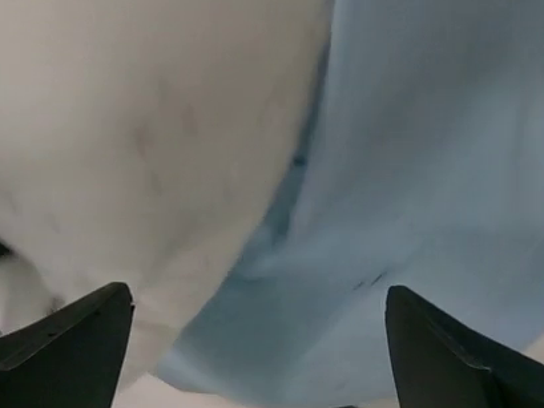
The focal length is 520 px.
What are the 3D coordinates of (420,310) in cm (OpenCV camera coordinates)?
(3.4, 2.5, 11.9)

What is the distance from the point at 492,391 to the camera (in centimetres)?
7.6

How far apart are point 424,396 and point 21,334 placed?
8.4 cm

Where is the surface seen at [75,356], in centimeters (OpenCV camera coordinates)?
(-4.1, 3.2, 10.8)

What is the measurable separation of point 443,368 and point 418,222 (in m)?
0.15

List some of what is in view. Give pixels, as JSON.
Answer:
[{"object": "pillow", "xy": [77, 75]}]

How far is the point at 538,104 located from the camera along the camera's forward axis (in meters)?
0.22

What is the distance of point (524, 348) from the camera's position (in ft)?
0.84

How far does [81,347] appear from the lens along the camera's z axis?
0.368 feet

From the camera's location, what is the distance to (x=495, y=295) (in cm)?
25.2

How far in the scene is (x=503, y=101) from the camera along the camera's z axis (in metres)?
0.22

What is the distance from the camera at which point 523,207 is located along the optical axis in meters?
0.23

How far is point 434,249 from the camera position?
25.1 cm

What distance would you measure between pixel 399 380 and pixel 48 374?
0.274 ft
